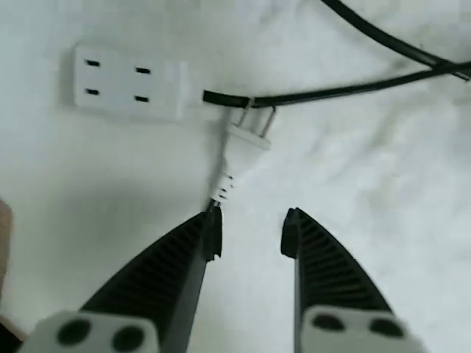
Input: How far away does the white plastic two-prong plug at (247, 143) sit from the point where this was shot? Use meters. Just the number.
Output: 0.168
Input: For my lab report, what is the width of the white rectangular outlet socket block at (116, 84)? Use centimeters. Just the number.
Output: 2.9
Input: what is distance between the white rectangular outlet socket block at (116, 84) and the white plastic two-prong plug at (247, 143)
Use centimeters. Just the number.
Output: 7.0
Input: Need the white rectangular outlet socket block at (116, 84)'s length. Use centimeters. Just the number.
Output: 5.5
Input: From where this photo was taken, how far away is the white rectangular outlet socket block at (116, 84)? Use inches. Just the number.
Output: 6.4
